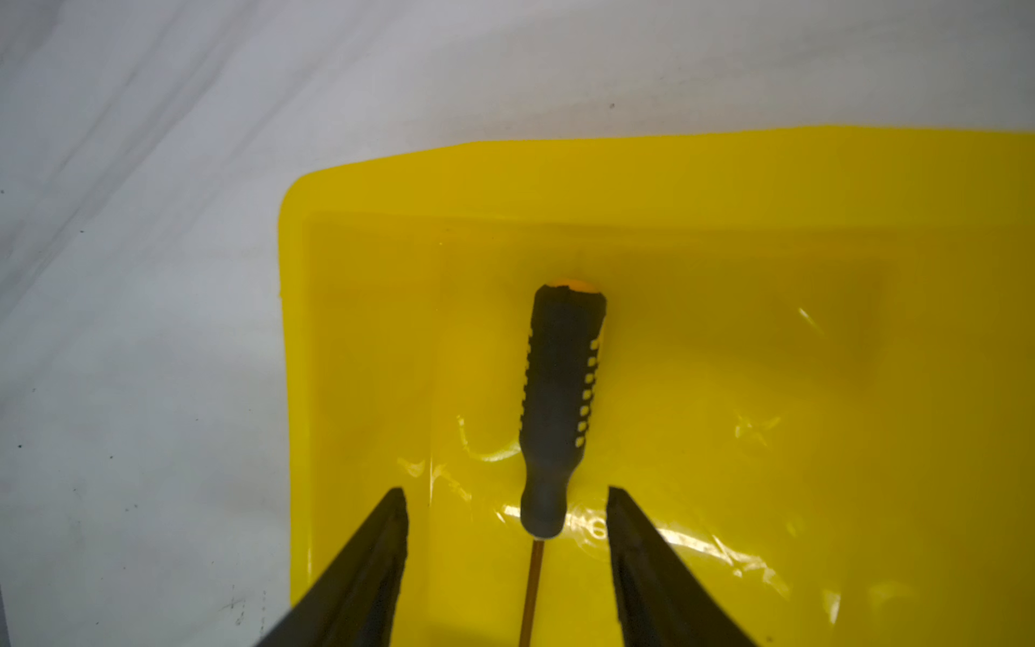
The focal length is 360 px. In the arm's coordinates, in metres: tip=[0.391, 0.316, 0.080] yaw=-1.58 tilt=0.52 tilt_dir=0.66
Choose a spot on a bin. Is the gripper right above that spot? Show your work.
Bin: pixel (728, 167)
Where the gripper would land: (540, 472)
Error right in the image: about 0.044 m
Error up in the image: about 0.077 m
Image right, in the arm's axes = (cos(yaw), sin(yaw)) = (cos(-1.58), sin(-1.58)) = (-0.009, -1.000)
Image up, in the arm's axes = (-sin(yaw), cos(yaw)) = (1.000, -0.009)
Move = error right * image right + error up * image up = 0.044 * (-0.009, -1.000) + 0.077 * (1.000, -0.009) = (0.077, -0.045) m
New position = tip + move = (0.391, 0.316) + (0.077, -0.045) = (0.468, 0.271) m
Distance to move = sqrt(0.077^2 + (-0.045)^2) = 0.089 m
Lined up (within 0.02 m)? 0.089 >= 0.02, so no
